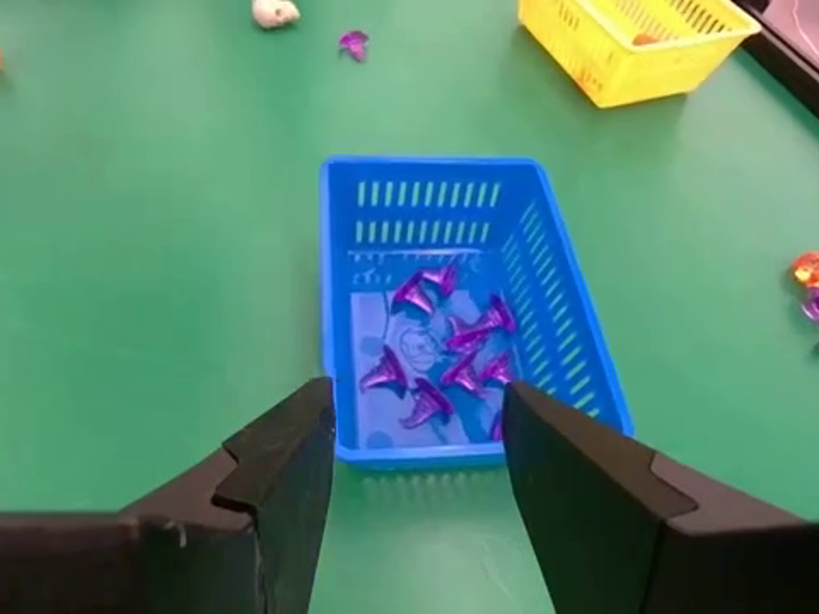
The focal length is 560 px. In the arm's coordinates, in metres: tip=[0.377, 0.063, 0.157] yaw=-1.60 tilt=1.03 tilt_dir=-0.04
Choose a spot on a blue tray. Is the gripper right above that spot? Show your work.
Blue tray: pixel (466, 307)
Where the gripper would land: (390, 574)
Offset right in the image ~ 0.042 m
Offset up in the image ~ 0.129 m
Image right, in the arm's axes = (cos(yaw), sin(yaw)) = (cos(-1.60), sin(-1.60)) = (-0.029, -1.000)
Image up, in the arm's axes = (-sin(yaw), cos(yaw)) = (1.000, -0.029)
Move = offset right * image right + offset up * image up = 0.042 * (-0.029, -1.000) + 0.129 * (1.000, -0.029) = (0.128, -0.046) m
Target = tip + move = (0.377, 0.063) + (0.128, -0.046) = (0.505, 0.017) m
Distance to move = sqrt(0.128**2 + (-0.046)**2) = 0.136 m
Lined up (within 0.02 m)? 0.136 >= 0.02, so no
